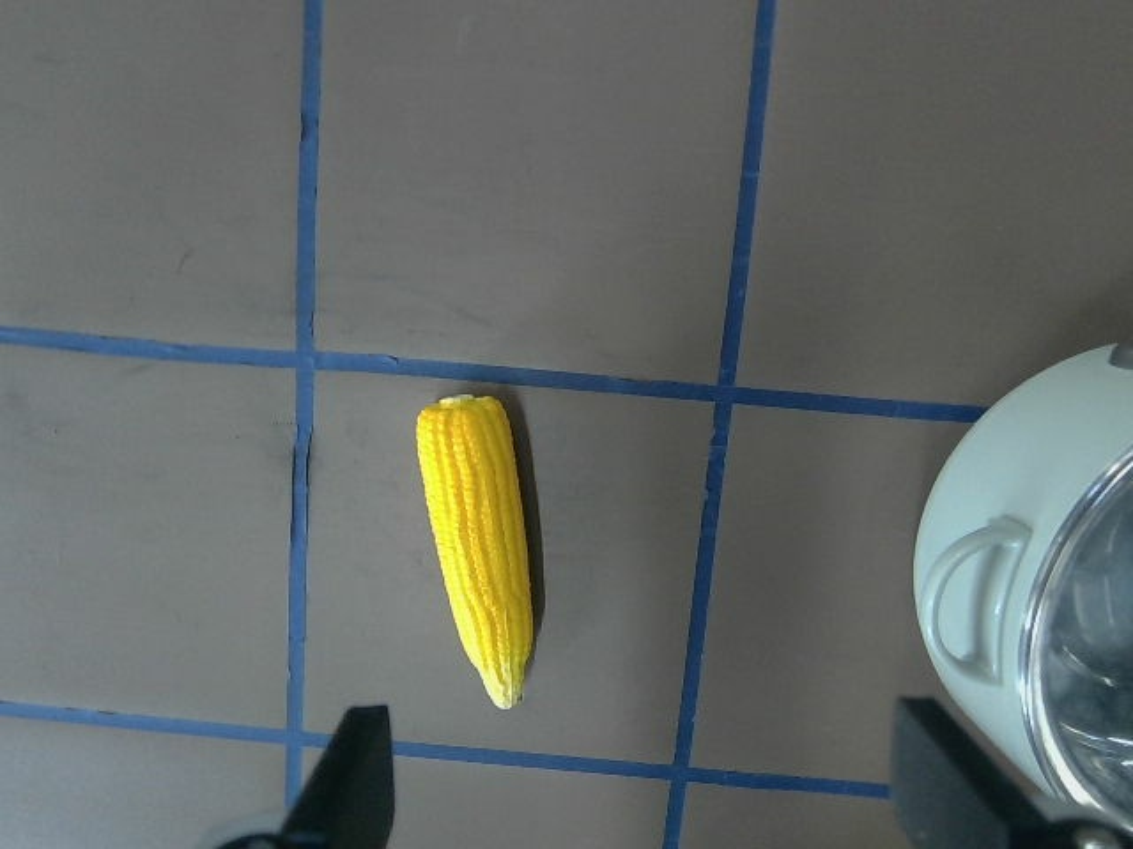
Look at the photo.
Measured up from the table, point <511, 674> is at 3 centimeters.
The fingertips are 32 centimeters off the table.
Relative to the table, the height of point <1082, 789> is 13 centimeters.
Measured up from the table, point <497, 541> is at 4 centimeters.
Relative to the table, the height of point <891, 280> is 0 centimeters.
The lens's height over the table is 46 centimeters.
